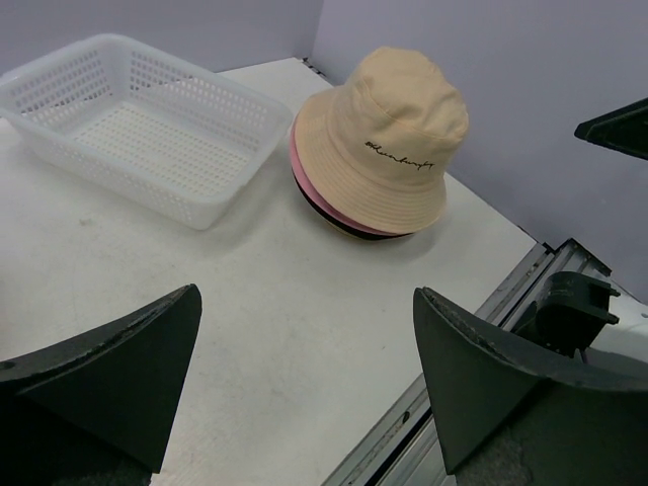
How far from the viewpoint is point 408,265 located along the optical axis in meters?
0.629

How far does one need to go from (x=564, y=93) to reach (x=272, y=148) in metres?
0.515

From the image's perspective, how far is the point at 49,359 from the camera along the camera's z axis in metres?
0.079

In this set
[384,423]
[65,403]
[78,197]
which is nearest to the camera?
[65,403]

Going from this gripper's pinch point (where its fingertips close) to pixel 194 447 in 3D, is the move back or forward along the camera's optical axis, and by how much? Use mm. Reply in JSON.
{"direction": "forward", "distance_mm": 251}

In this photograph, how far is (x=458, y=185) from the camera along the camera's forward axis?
0.799 metres

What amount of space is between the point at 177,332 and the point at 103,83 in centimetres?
69.0

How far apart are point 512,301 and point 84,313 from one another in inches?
24.53

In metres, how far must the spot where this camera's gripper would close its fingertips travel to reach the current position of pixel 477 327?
0.066

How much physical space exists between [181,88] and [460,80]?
0.530 m

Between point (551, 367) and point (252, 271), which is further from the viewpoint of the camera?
point (252, 271)

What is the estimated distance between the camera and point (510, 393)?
74 millimetres

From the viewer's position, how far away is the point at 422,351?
140 millimetres

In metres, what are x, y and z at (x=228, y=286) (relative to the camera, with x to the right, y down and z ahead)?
(-0.123, 0.051, 0.526)

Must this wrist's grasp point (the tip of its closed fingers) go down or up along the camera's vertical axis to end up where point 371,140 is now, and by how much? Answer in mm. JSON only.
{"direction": "up", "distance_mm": 150}

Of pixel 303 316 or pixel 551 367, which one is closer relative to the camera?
pixel 551 367

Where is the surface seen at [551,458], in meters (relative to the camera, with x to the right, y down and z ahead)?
(0.037, 0.034, 0.063)

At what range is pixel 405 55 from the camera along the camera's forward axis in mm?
495

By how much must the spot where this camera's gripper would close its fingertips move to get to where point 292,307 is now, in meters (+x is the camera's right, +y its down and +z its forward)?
(-0.035, 0.062, 0.381)

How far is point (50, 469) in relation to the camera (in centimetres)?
7.1

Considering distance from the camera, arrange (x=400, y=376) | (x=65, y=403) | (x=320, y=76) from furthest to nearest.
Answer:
1. (x=320, y=76)
2. (x=400, y=376)
3. (x=65, y=403)

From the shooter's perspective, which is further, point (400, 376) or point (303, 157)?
point (303, 157)

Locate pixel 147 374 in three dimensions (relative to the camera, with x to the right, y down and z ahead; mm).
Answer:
(-46, 34, 105)

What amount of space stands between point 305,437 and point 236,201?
0.356 metres

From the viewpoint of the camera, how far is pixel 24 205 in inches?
20.63

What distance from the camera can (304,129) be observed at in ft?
1.903

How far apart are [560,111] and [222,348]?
26.70 inches
